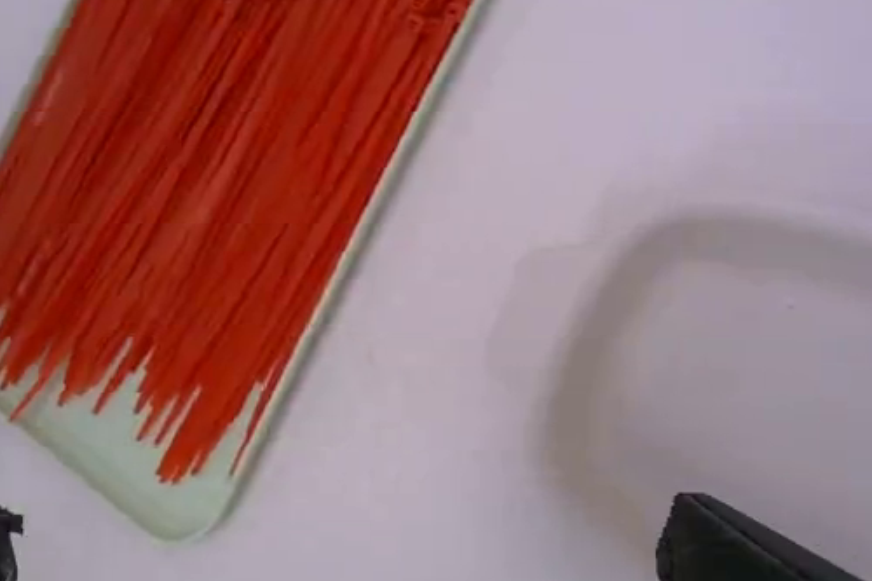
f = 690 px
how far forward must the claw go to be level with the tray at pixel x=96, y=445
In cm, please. 23.1
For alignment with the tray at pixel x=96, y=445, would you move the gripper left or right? left
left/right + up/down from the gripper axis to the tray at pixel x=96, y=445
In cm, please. 13.5 to the left / 17.1 down
